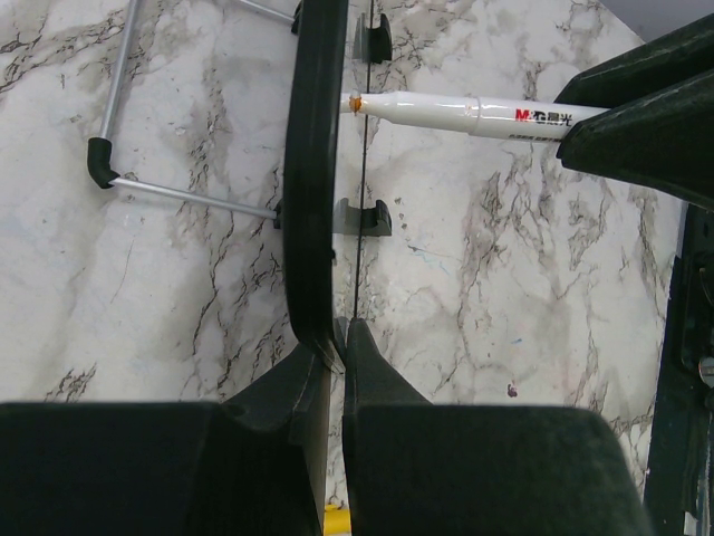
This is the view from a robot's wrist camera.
**Question:** Pixel (55, 376) or pixel (529, 398), which one's closer?
A: pixel (529, 398) B: pixel (55, 376)
**Answer:** B

**Question:** quick q: pixel (441, 322) under 600 mm from the cam?
A: Yes B: No
**Answer:** A

**Question:** Please tell me the depth of pixel (279, 150) as seen from the camera.
A: 125 mm B: 412 mm C: 186 mm D: 277 mm
**Answer:** D

